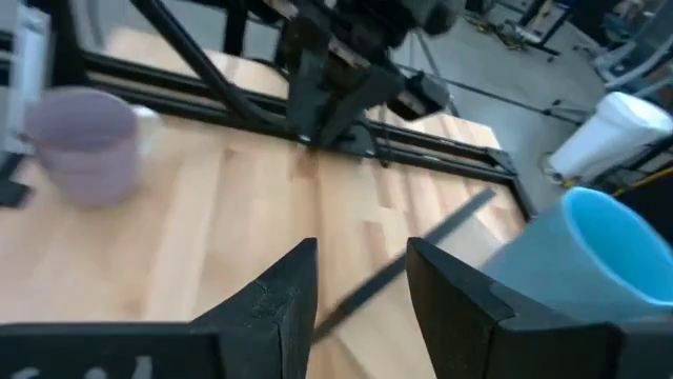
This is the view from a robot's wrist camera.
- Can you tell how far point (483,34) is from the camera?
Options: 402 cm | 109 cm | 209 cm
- 402 cm
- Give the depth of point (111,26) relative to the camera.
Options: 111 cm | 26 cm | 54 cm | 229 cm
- 54 cm
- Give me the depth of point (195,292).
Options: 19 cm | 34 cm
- 34 cm
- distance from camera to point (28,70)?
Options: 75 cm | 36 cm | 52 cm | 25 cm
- 36 cm
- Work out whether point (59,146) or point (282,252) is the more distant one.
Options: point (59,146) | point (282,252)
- point (282,252)
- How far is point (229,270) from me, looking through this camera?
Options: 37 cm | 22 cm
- 37 cm
